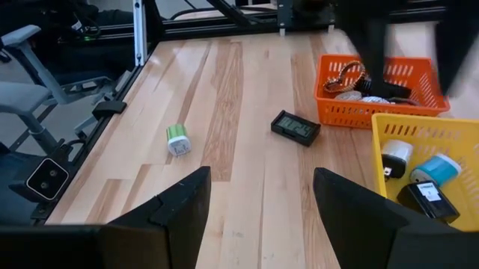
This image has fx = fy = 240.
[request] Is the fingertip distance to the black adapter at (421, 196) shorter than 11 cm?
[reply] No
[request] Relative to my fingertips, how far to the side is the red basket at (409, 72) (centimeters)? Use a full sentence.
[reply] Taken left-right from the claw, the red basket at (409, 72) is located 24 cm to the right.
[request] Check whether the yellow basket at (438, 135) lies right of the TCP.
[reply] Yes
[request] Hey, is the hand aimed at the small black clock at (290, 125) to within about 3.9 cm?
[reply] No
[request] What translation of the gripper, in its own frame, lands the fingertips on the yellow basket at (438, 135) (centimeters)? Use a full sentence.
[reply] The hand-frame displacement from the fingertips to the yellow basket at (438, 135) is 22 cm to the right, 4 cm down and 17 cm forward.
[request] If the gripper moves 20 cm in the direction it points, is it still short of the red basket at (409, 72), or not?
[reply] Yes
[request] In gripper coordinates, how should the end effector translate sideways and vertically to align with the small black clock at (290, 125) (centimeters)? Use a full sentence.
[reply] The in-plane displacement from the gripper axis to the small black clock at (290, 125) amounts to 6 cm to the right and 5 cm down.
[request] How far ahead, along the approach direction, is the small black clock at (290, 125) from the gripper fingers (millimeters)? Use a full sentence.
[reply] Measured along the approach axis, the fingertips are short of the small black clock at (290, 125) by 236 mm.
